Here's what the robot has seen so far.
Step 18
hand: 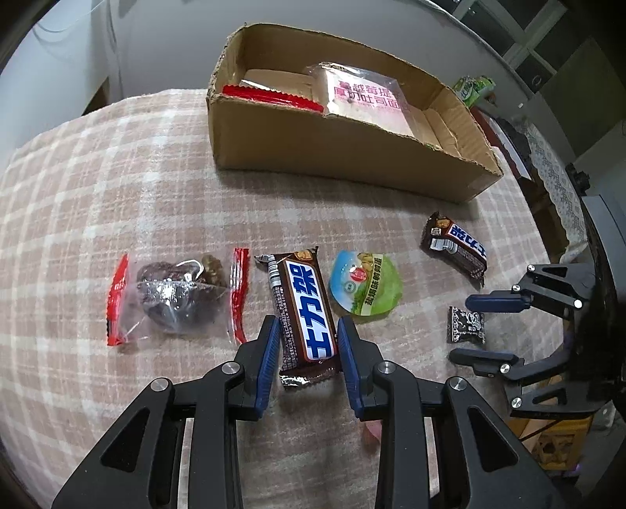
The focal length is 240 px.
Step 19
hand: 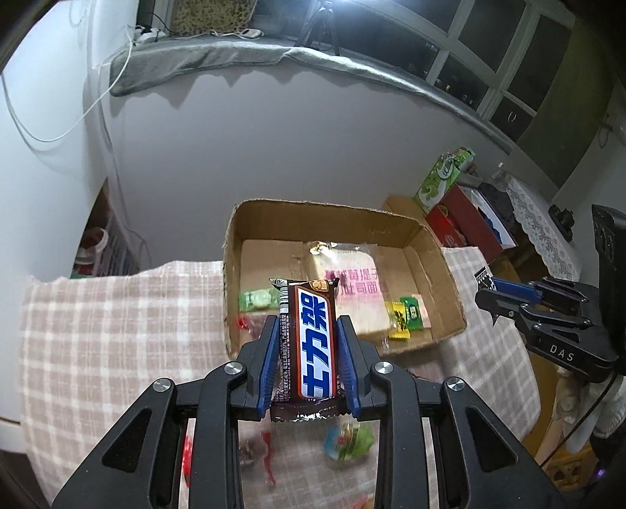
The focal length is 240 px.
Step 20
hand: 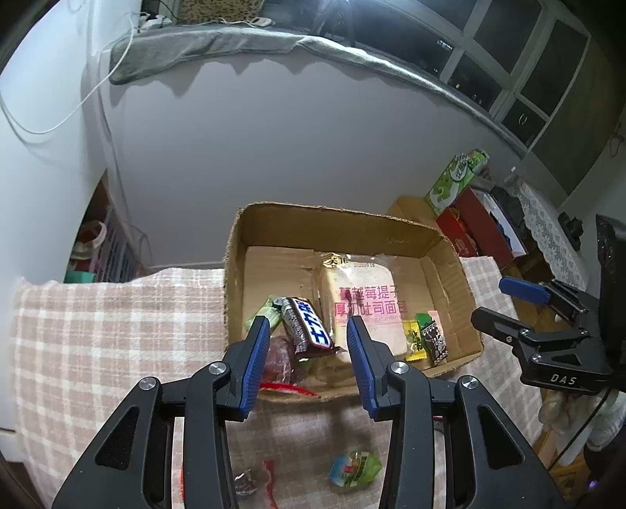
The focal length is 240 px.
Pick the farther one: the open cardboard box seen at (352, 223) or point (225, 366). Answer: the open cardboard box seen at (352, 223)
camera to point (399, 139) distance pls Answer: 61.5 cm
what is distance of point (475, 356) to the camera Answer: 19.1 cm
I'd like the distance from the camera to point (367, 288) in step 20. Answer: 22.9 cm
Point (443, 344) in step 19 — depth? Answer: 28.0 cm
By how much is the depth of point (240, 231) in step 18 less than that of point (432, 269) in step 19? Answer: 15.0 cm
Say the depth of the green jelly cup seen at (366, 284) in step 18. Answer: 13.6 cm
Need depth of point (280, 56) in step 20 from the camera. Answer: 36.4 cm
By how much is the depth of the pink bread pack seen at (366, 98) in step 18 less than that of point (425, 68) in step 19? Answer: 88.2 cm
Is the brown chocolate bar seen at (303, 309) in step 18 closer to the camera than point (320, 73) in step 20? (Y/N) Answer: Y
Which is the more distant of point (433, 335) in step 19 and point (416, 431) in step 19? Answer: point (433, 335) in step 19
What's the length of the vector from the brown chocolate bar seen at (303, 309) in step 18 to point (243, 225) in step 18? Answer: 6.7 cm
